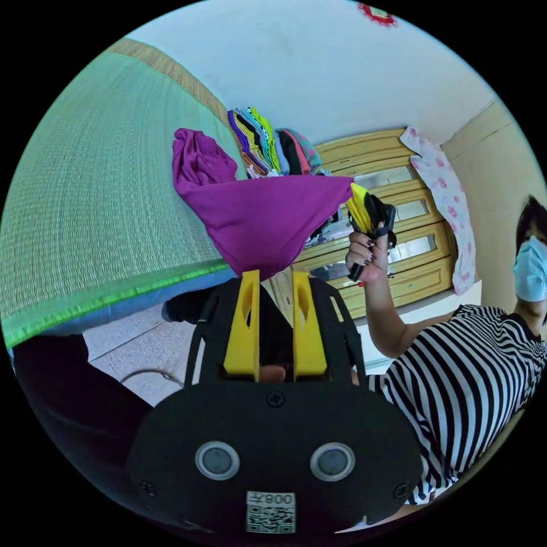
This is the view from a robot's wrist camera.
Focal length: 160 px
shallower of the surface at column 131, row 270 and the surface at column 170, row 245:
the surface at column 131, row 270
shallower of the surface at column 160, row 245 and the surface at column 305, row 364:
the surface at column 305, row 364
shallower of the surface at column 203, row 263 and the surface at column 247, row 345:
the surface at column 247, row 345
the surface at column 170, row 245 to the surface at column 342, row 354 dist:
24.7 cm
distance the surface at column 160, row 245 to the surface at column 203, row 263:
8.0 cm
